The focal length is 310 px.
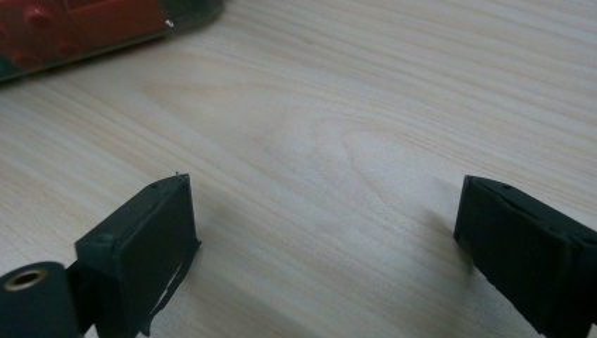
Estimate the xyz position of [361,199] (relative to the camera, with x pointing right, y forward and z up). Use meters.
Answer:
(0.022, 0.107, -0.011)

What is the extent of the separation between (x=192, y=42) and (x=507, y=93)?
0.469ft

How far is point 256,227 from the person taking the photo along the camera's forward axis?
0.336 feet

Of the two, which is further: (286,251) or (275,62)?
(275,62)

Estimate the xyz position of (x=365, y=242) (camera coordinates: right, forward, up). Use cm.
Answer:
(2.2, 10.0, -2.4)

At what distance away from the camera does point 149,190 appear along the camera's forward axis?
74 mm

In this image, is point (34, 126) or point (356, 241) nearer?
point (356, 241)

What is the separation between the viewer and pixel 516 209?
67 millimetres

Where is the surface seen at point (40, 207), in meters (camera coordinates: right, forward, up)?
(-0.090, 0.106, -0.014)

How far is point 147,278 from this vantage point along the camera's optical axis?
64 millimetres

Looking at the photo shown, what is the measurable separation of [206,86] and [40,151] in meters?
0.068

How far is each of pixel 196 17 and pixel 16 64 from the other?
2.92 inches

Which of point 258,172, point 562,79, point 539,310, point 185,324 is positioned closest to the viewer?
point 539,310

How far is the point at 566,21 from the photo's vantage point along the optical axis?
151 millimetres

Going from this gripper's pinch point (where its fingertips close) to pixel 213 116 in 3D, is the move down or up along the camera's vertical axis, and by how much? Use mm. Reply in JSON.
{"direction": "up", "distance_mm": 28}

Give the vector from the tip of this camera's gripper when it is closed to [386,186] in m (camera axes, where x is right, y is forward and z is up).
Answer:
(0.023, -0.003, 0.000)

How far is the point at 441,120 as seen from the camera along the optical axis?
0.403 ft

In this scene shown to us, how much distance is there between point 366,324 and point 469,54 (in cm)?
12.6

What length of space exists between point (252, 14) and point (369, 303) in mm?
141

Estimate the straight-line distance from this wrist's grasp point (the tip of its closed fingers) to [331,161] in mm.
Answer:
10

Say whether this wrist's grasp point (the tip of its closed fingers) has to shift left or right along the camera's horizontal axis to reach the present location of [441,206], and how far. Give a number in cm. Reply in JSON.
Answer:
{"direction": "right", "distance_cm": 4.1}

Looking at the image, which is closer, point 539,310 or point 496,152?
point 539,310

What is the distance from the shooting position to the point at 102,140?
11.9 cm

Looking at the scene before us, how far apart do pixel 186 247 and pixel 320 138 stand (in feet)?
0.203

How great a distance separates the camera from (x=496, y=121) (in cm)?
12.3

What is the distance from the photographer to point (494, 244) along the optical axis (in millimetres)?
74

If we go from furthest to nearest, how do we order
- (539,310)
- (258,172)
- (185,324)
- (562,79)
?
(562,79), (258,172), (185,324), (539,310)
